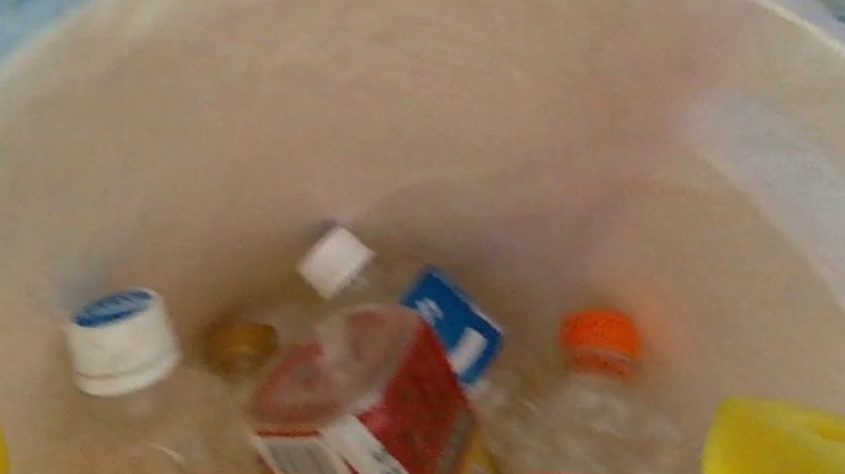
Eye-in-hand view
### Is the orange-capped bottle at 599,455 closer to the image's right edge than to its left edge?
yes

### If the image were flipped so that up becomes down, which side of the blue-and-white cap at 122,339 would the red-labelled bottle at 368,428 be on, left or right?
right

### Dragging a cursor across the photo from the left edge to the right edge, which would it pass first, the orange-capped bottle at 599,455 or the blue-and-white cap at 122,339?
the blue-and-white cap

